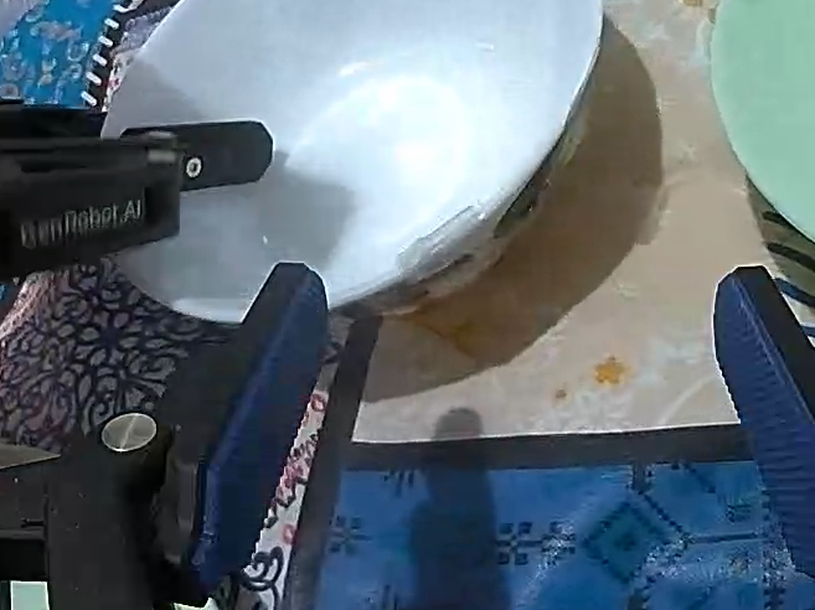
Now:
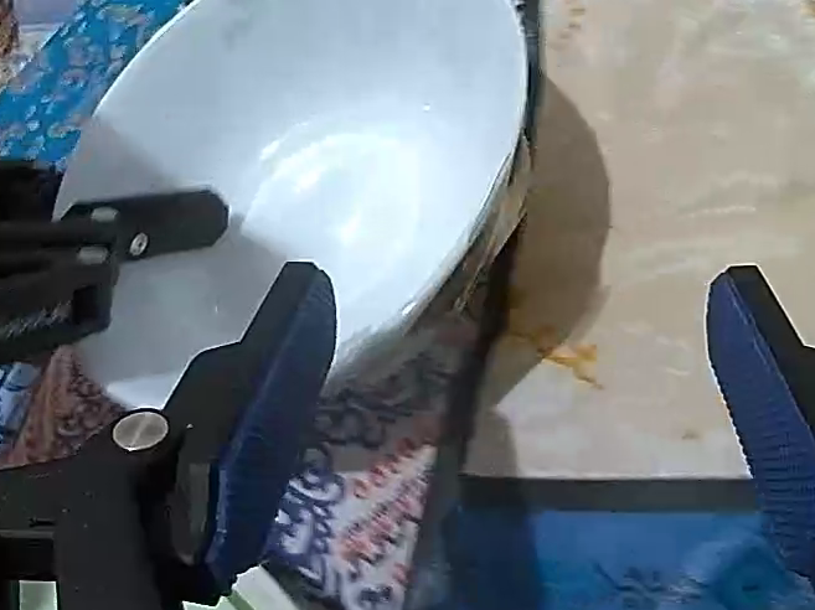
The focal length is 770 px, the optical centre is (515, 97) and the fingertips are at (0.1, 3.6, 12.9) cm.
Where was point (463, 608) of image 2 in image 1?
[346, 564]
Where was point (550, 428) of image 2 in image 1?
[432, 394]
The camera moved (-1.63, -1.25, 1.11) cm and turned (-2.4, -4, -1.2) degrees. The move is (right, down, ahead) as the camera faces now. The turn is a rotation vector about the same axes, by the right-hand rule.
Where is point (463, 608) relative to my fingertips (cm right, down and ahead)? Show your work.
In image 1: (346, 564)
Lens distortion: too large to triangulate
Depth: about 13.0 cm
Right of the camera: about -1.0 cm
Down from the camera: about 10.3 cm
From the fingertips = (right, down, depth) - fingertips = (-1.0, 10.3, 13.0) - (0.1, 3.6, 12.9) = (-1.1, 6.7, 0.1) cm
If I closed now, would that point be between the fingertips? no
